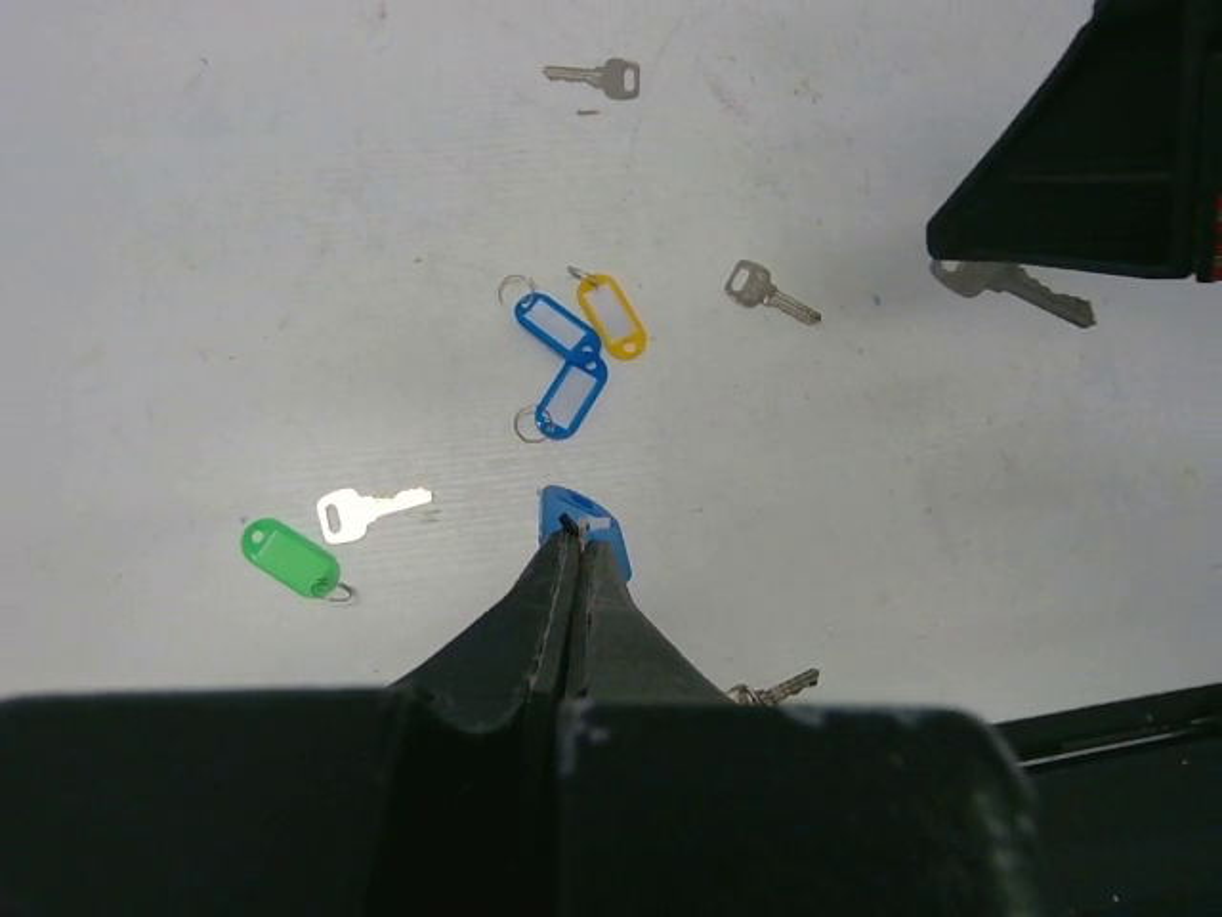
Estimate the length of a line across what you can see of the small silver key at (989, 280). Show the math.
Actual size ~ 9.3 cm
Edges: (930, 265), (1090, 307)
Apparent size = sqrt((1090 - 930)**2 + (307 - 265)**2) = 165 px
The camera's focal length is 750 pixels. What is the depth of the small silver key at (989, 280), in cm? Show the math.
Distance = focal length * actual size / apparent size = 750 * 9.3 / 165 = 42.3 cm
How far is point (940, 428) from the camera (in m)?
0.39
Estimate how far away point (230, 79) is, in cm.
38.9
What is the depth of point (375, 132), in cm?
39.0
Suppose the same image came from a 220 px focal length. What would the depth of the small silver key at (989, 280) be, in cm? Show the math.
Distance = focal length * actual size / apparent size = 220 * 9.3 / 165 = 12.4 cm
